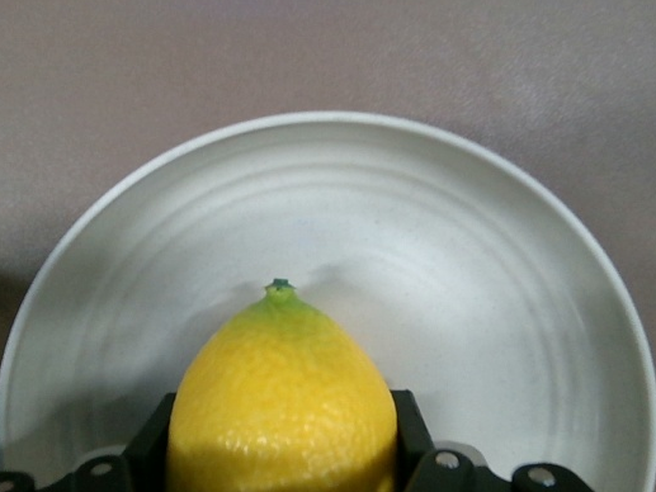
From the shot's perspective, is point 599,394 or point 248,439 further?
point 599,394

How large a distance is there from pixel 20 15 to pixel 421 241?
14.6cm

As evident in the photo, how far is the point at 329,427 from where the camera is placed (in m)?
0.11

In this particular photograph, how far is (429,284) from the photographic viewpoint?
0.16m

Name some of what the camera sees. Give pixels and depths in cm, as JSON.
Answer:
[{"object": "small oval yellow lemon", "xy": [281, 425], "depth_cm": 11.1}, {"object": "round shallow beige-pink plate", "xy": [484, 241], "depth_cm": 15.3}]

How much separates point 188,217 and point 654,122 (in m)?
0.15

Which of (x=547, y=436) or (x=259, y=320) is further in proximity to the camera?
(x=547, y=436)

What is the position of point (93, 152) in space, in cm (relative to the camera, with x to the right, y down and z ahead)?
(-7.6, -3.0, 15.5)

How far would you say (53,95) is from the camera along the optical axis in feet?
0.50

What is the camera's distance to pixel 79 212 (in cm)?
15.7

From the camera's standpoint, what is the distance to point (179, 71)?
15.3 centimetres

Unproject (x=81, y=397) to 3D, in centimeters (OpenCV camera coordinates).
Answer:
(-7.6, 4.7, 15.1)

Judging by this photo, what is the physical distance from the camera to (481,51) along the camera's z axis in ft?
0.51

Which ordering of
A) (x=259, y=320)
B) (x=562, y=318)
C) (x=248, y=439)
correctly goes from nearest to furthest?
(x=248, y=439), (x=259, y=320), (x=562, y=318)

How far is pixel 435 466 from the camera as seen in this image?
110 millimetres

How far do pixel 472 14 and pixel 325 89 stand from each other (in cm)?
5.2

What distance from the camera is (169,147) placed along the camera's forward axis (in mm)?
155

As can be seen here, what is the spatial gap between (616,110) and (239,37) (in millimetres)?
123
